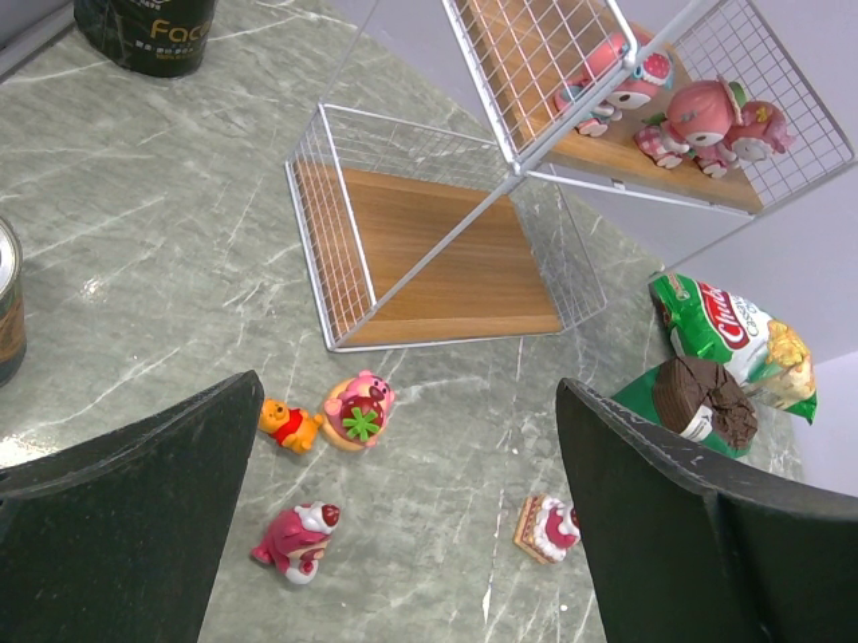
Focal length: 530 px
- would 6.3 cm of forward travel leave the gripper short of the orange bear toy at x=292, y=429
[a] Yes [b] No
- a
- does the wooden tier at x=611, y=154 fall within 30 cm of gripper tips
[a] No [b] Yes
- b
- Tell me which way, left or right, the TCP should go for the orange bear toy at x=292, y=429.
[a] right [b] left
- b
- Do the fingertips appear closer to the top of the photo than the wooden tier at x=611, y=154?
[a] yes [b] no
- b
